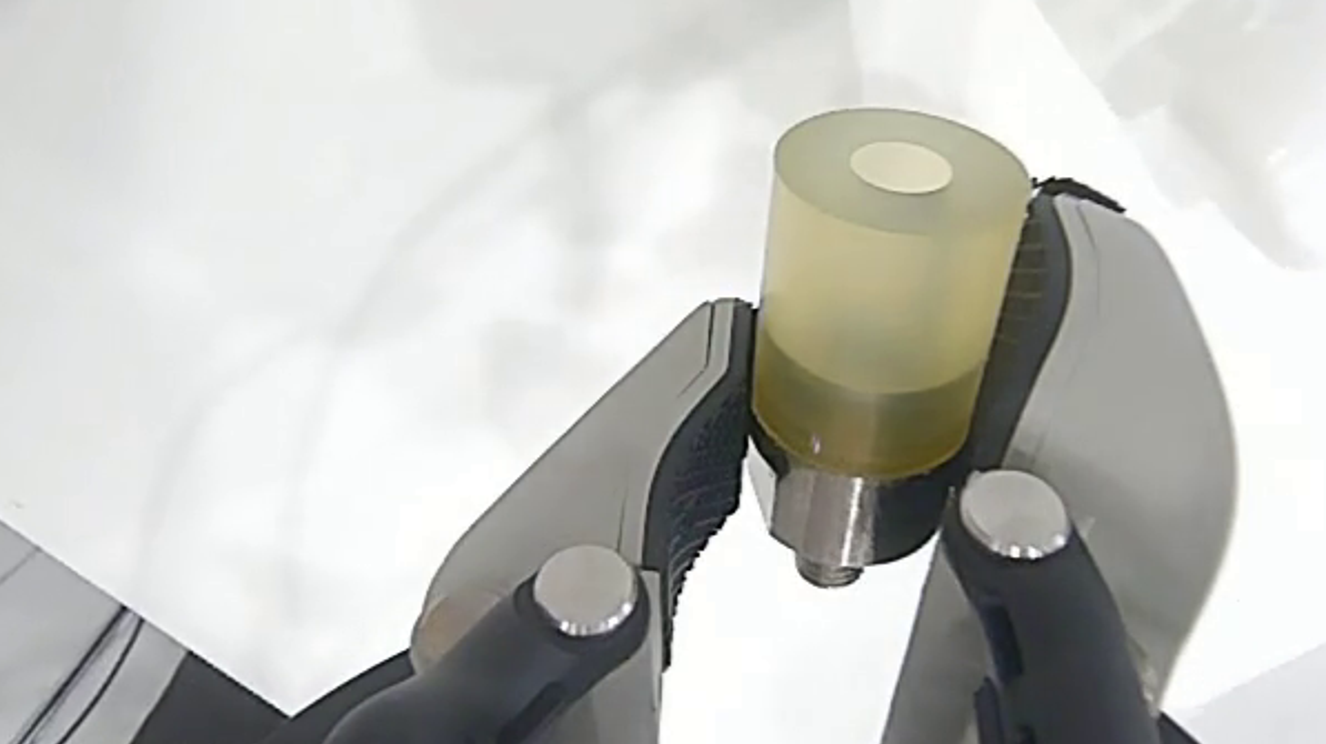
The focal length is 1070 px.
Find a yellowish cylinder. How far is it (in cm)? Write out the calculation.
Position in the image: (898, 214)
Edge pixels: (867, 475), (908, 111)
Apparent size = √((908 - 867)² + (475 - 111)²) = 366 px
Real size ≈ 3.7 cm
Distance = focal length · real size / apparent size = 1070 · 3.7 / 366 = 10.8 cm
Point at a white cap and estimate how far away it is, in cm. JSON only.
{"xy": [1302, 125], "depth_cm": 12.7}
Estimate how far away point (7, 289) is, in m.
0.183
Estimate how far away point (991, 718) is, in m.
0.075
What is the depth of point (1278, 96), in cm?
12.9
